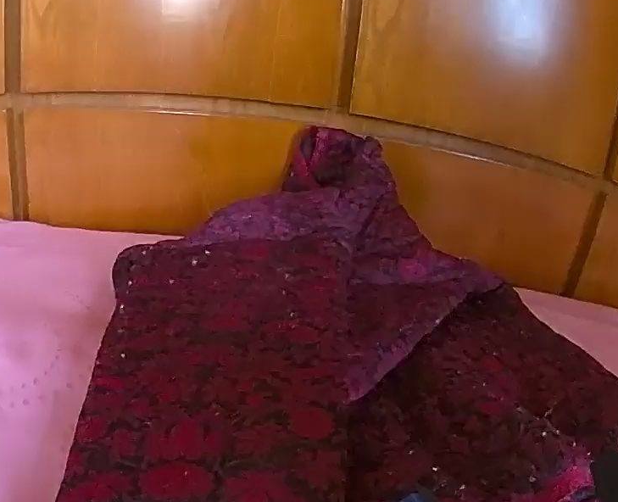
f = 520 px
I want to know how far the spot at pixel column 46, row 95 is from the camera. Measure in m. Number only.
0.553
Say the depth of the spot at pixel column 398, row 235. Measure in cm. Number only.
49.0
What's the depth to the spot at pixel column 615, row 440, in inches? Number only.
10.7
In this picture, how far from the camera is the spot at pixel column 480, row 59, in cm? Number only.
57.9
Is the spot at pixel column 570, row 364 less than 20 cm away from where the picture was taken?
no
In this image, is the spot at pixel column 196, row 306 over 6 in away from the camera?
yes
